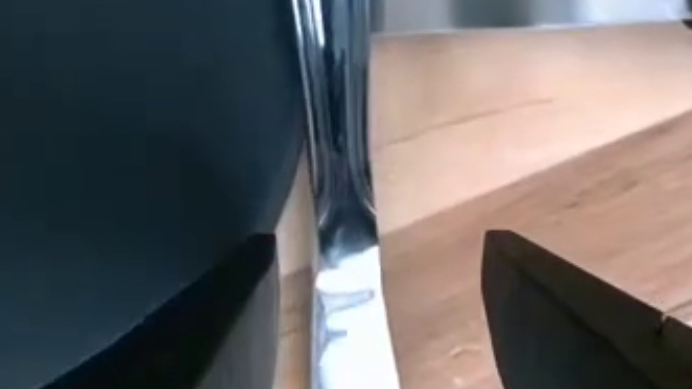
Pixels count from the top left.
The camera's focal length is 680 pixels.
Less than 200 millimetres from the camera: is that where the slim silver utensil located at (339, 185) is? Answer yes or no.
yes
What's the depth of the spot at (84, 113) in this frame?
111 millimetres
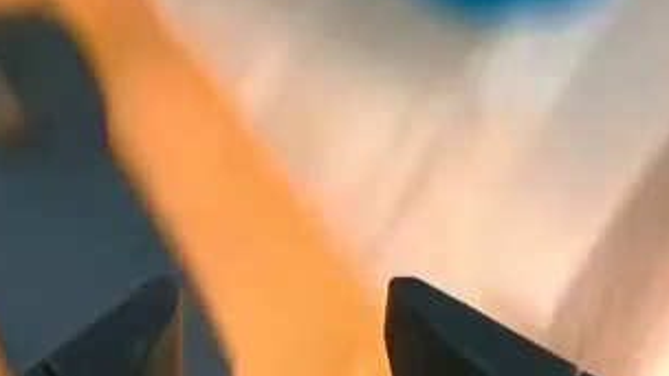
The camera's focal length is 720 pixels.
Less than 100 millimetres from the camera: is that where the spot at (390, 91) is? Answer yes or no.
no
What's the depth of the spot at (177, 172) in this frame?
290 millimetres
